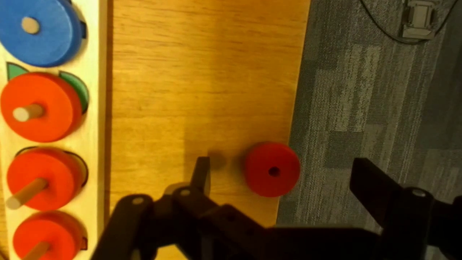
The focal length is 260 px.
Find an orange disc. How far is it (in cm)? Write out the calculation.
Location: (266, 162)
Edges: (242, 169), (300, 169)
Span in the image = 300 - 242 = 58 px
Physical span ≈ 3.7 cm
Depth = focal length · physical span / span in the image = 260 · 3.7 / 58 = 16.6 cm
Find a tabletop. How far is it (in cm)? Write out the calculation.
Location: (202, 90)
Edges: (111, 109), (292, 113)
Span in the image = √((292 - 111)² + (113 - 109)²) = 181 px
Physical span ≈ 11.2 cm
Depth = focal length · physical span / span in the image = 260 · 11.2 / 181 = 16.1 cm
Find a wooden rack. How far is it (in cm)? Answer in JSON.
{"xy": [88, 139], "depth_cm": 15.2}
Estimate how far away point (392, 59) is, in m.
1.055
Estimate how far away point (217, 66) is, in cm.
15.8
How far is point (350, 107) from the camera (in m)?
1.095
